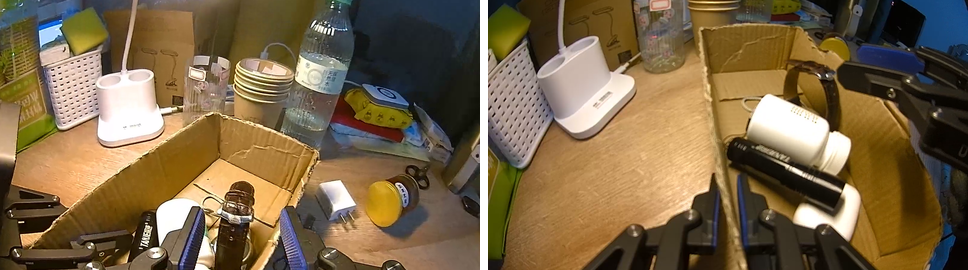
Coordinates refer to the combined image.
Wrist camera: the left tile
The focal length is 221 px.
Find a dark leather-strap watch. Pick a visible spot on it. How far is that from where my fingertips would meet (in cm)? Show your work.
Where the fingertips would meet: at (243, 214), depth: about 12.9 cm
Dark leather-strap watch: at (235, 227), depth: about 14.3 cm
Ahead = object depth - fingertip depth = 14.3 - 12.9 = 1.4 cm
Right of the fingertips: about -0.6 cm
Down from the fingertips: about 1.4 cm
Total distance = sqrt(ahead^2 + right^2 + down^2) = sqrt(1.4^2 + (-0.6)^2 + 1.4^2) = 2.1 cm
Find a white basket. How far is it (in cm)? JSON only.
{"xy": [72, 88], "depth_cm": 24.8}
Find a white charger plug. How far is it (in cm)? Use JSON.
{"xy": [336, 204], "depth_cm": 22.4}
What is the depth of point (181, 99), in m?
0.348
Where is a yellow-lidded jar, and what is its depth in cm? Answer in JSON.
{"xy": [388, 202], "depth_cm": 20.7}
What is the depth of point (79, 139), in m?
0.267
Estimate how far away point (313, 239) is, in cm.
8.3
